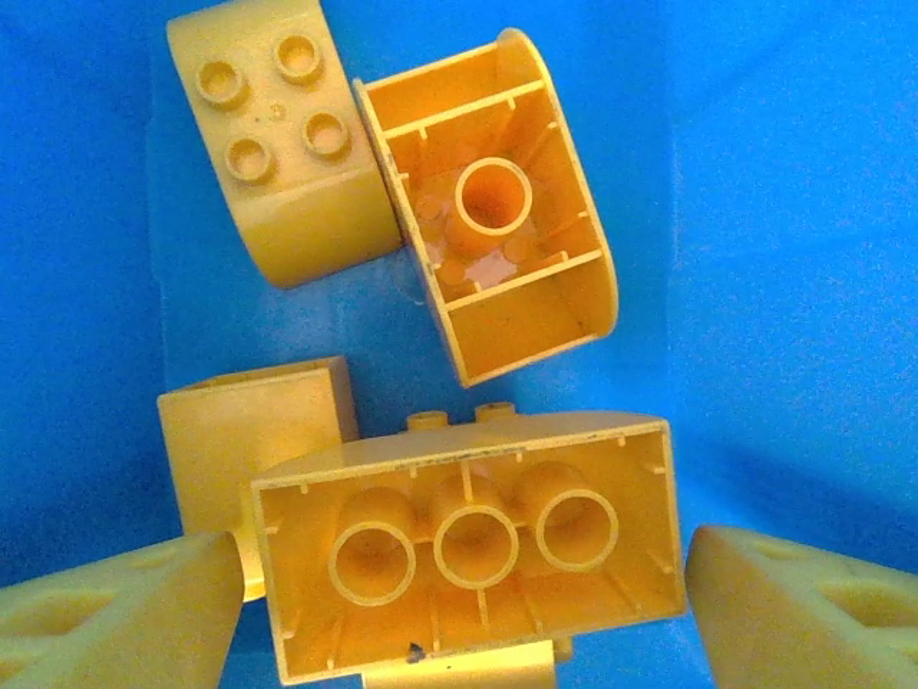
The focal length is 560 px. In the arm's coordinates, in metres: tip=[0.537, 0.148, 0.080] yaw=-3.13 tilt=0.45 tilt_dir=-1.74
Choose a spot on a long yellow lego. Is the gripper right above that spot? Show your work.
Long yellow lego: pixel (459, 560)
Where the gripper would land: (467, 557)
Offset right in the picture ≈ -0.002 m
Offset up in the picture ≈ 0.001 m
Picture right, in the arm's axes = (cos(yaw), sin(yaw)) = (cos(-3.13), sin(-3.13)) = (-1.000, -0.012)
Picture up, in the arm's axes = (-sin(yaw), cos(yaw)) = (0.012, -1.000)
Move = offset right × picture right + offset up × picture up = -0.002 × (-1.000, -0.012) + 0.001 × (0.012, -1.000) = (0.002, -0.001) m
Goal = tip + move = (0.537, 0.148) + (0.002, -0.001) = (0.539, 0.147) m
Distance to move = √(0.002² + (-0.001)²) = 0.002 m
Lined up (within 0.02 m)? 0.002 < 0.02, so yes
